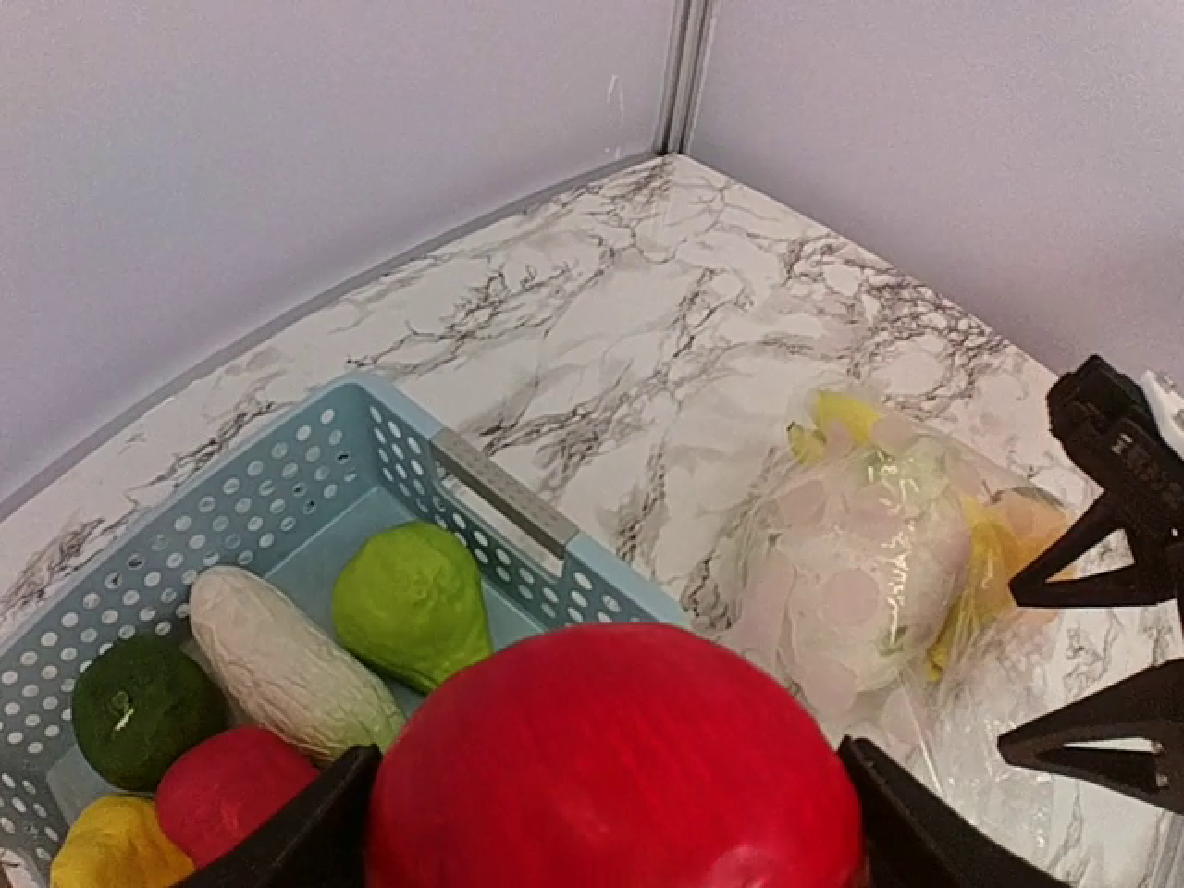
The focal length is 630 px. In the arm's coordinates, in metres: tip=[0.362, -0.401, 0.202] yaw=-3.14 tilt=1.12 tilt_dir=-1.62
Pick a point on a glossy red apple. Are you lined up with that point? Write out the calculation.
Glossy red apple: pixel (605, 757)
Spot straight below the gripper: (609, 781)
Error right in the image ≈ -0.004 m
Error up in the image ≈ -0.004 m
Image right, in the arm's axes = (cos(yaw), sin(yaw)) = (cos(-3.14), sin(-3.14)) = (-1.000, -0.002)
Image up, in the arm's axes = (-sin(yaw), cos(yaw)) = (0.002, -1.000)
Move = error right × image right + error up × image up = -0.004 × (-1.000, -0.002) + (-0.004) × (0.002, -1.000) = (0.004, 0.004) m
Goal = tip + move = (0.362, -0.401) + (0.004, 0.004) = (0.366, -0.397) m
Length of the move = √(0.004² + 0.004²) = 0.006 m
Lined up (within 0.02 m)? 0.006 < 0.02, so yes
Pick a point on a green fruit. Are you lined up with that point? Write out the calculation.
Green fruit: pixel (409, 605)
Spot straight below the gripper: (609, 781)
Error right in the image ≈ -0.069 m
Error up in the image ≈ 0.092 m
Image right, in the arm's axes = (cos(yaw), sin(yaw)) = (cos(-3.14), sin(-3.14)) = (-1.000, -0.002)
Image up, in the arm's axes = (-sin(yaw), cos(yaw)) = (0.002, -1.000)
Move = error right × image right + error up × image up = -0.069 × (-1.000, -0.002) + 0.092 × (0.002, -1.000) = (0.069, -0.092) m
Goal = tip + move = (0.362, -0.401) + (0.069, -0.092) = (0.431, -0.493) m
Length of the move = √(0.069² + (-0.092)²) = 0.115 m
Lined up (within 0.02 m)? 0.115 ≥ 0.02, so no
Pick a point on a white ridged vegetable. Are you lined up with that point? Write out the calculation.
White ridged vegetable: pixel (298, 685)
Spot straight below the gripper: (609, 781)
Error right in the image ≈ -0.114 m
Error up in the image ≈ 0.054 m
Image right, in the arm's axes = (cos(yaw), sin(yaw)) = (cos(-3.14), sin(-3.14)) = (-1.000, -0.002)
Image up, in the arm's axes = (-sin(yaw), cos(yaw)) = (0.002, -1.000)
Move = error right × image right + error up × image up = -0.114 × (-1.000, -0.002) + 0.054 × (0.002, -1.000) = (0.114, -0.054) m
Goal = tip + move = (0.362, -0.401) + (0.114, -0.054) = (0.476, -0.455) m
Length of the move = √(0.114² + (-0.054)²) = 0.126 m
Lined up (within 0.02 m)? 0.126 ≥ 0.02, so no
